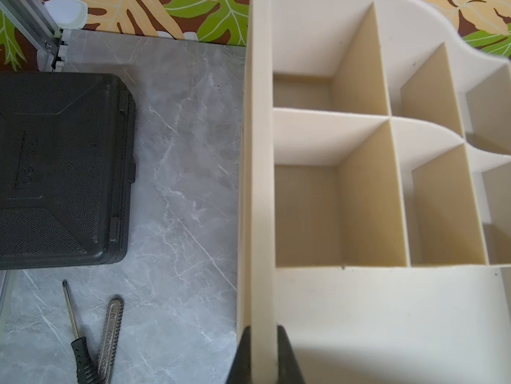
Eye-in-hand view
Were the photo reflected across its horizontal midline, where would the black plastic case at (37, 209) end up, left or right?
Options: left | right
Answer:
left
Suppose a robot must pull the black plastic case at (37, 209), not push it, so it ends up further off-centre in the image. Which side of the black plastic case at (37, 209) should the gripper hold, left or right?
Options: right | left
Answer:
left
